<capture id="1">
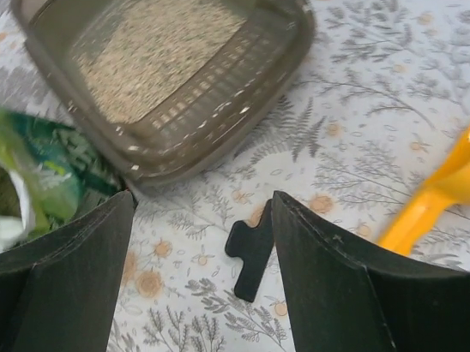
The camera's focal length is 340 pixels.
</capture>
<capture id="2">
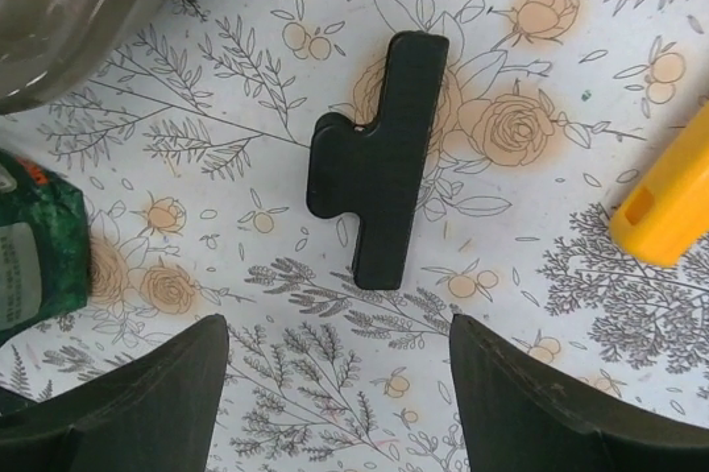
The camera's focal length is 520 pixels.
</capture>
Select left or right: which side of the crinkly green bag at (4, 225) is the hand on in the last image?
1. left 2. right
2.
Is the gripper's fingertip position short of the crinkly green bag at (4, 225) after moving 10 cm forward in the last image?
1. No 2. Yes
1.
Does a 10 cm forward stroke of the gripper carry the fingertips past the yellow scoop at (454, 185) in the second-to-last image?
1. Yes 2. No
1.
